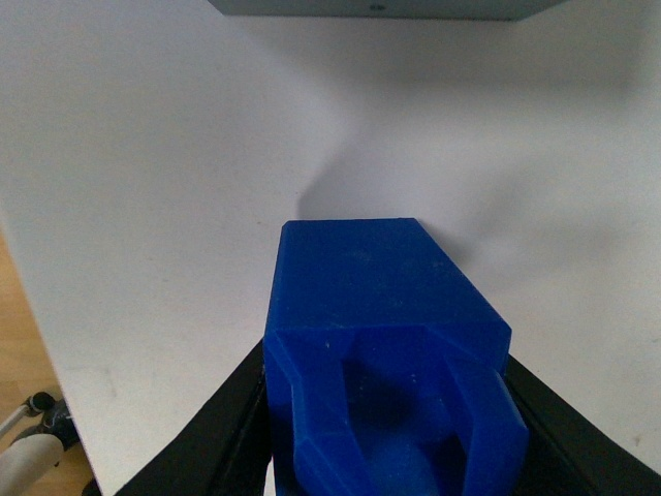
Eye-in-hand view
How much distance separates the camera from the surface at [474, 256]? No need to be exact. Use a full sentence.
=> The camera depth at the surface at [474, 256] is 0.15m.
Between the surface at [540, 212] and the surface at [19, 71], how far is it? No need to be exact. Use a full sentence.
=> The actual distance between the surface at [19, 71] and the surface at [540, 212] is close to 0.17m.
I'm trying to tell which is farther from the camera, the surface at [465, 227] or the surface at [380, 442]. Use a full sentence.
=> Seen from the camera, of the surface at [465, 227] and the surface at [380, 442] the further one is the surface at [465, 227].
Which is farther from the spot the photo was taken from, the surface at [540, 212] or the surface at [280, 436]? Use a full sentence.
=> Of the surface at [540, 212] and the surface at [280, 436], the more remote from the camera is the surface at [540, 212].
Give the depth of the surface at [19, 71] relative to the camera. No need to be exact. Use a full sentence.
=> The camera's distance to the surface at [19, 71] comes out to 0.12m.
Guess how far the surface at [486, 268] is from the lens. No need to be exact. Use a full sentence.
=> The camera sees the surface at [486, 268] at a depth of 0.15m.
